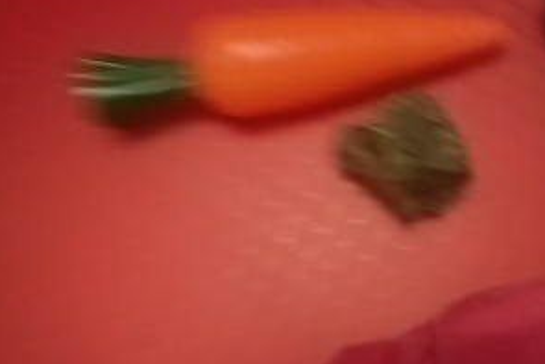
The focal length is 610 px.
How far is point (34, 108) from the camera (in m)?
0.196
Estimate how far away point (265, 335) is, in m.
0.189
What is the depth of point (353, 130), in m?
0.174
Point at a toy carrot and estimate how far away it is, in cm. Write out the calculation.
Location: (272, 63)
Endpoints: (73, 77), (494, 51)
Apparent size = √((494 - 73)² + (77 - 51)²) = 422 px
Real size ≈ 13.2 cm
Distance = focal length · real size / apparent size = 610 · 13.2 / 422 = 19.1 cm
